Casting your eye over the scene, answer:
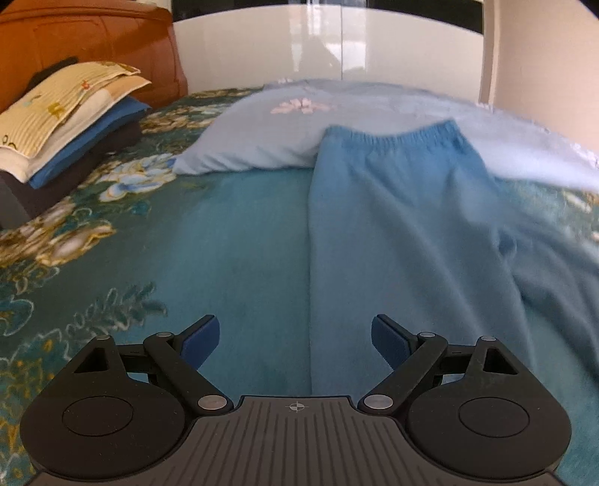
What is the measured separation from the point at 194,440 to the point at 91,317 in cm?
20.6

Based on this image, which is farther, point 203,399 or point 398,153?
point 398,153

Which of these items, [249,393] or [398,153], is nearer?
[249,393]

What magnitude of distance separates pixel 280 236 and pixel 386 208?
0.119m

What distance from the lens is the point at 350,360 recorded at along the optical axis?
0.160m

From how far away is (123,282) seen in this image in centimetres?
22.0

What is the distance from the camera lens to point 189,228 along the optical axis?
0.286 metres

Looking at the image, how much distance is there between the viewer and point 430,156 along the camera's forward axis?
341 millimetres

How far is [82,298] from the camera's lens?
0.203 meters

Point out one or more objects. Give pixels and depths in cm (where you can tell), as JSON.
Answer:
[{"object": "orange headboard", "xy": [94, 49]}, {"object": "pale blue quilt", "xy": [262, 138], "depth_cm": 38.7}, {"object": "floral bedspread", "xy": [112, 232], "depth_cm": 29.4}, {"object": "white glossy wardrobe", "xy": [330, 49], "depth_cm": 136.1}]

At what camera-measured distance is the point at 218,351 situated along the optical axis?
167mm

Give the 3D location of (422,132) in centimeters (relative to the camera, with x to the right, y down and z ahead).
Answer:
(18.3, -17.8, 34.8)

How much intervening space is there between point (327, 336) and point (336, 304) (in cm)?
2.9

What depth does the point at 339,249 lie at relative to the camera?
0.247 meters

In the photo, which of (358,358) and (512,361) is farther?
(358,358)

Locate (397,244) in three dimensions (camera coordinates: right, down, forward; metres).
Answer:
(0.094, -0.011, 0.252)

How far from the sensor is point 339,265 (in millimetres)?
230
